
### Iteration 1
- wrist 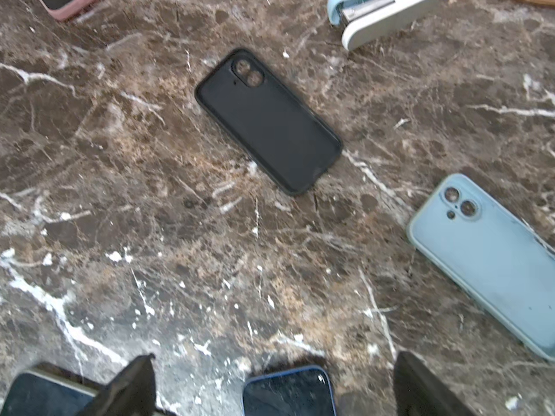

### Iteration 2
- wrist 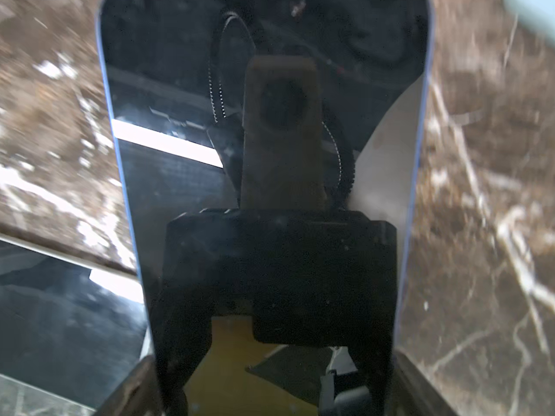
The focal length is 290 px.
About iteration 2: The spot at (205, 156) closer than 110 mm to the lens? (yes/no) Yes
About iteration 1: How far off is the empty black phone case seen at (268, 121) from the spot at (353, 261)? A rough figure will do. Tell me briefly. roughly 147 mm
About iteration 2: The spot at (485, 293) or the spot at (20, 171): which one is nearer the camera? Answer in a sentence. The nearer one is the spot at (485, 293).
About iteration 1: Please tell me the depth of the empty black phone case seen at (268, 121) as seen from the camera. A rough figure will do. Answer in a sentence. The empty black phone case seen at (268, 121) sits about 285 mm away.
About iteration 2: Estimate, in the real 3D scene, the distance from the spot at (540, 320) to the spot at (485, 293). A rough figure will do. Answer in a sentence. The distance is about 28 mm.
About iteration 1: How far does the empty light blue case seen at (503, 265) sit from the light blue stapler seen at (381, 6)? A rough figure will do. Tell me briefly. roughly 253 mm
